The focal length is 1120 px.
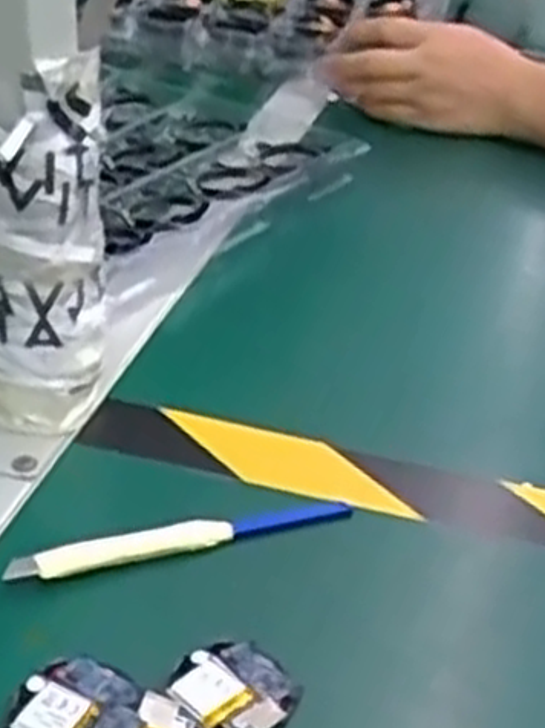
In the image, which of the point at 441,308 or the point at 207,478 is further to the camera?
the point at 441,308

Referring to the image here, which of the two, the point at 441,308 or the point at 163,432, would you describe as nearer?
the point at 163,432

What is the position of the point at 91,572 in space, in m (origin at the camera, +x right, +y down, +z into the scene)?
(-0.069, 0.079, 0.423)

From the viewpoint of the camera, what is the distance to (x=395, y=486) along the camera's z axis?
1.602 ft

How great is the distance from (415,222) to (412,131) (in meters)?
0.119

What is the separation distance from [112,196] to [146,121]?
138 mm

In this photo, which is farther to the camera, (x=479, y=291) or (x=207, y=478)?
(x=479, y=291)

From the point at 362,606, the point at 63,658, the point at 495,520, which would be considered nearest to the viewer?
the point at 63,658

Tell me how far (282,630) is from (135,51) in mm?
647

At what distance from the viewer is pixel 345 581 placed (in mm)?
434

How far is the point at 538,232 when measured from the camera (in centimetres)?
76.0

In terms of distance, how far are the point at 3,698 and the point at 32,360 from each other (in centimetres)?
15.4

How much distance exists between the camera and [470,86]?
84.4cm

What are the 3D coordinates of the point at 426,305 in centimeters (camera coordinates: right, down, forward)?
(10.7, -4.0, 78.0)

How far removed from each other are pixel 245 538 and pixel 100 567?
61 mm

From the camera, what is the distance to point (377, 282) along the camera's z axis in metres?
0.778

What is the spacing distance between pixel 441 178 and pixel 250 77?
0.722 ft

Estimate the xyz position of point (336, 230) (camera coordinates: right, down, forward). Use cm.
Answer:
(4.3, -8.9, 75.9)

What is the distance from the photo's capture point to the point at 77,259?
18.47 inches

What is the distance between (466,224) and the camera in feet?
2.518

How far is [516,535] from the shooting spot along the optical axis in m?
0.459

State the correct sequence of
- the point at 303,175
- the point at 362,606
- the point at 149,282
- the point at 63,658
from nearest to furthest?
the point at 63,658, the point at 362,606, the point at 149,282, the point at 303,175

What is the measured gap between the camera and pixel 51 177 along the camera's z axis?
0.438 meters
